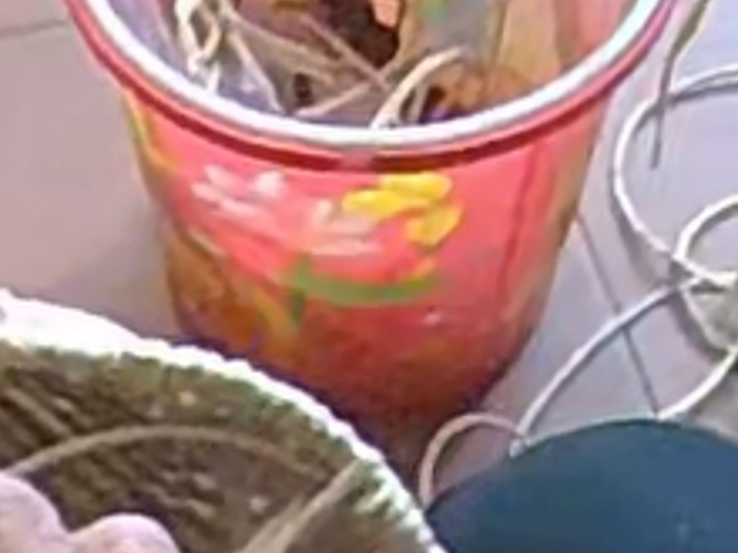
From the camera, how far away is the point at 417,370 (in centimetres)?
90.9

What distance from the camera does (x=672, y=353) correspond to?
956mm

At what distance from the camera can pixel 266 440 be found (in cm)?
37.8

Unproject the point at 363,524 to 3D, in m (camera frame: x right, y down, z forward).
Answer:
(-0.001, 0.048, 0.383)

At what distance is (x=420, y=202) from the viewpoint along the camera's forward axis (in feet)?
2.513

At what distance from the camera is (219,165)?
2.575 feet

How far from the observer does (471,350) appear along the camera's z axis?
90.6cm

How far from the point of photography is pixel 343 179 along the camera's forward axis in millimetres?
729

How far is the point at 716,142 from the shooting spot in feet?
3.315

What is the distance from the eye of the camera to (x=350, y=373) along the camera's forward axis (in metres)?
0.911
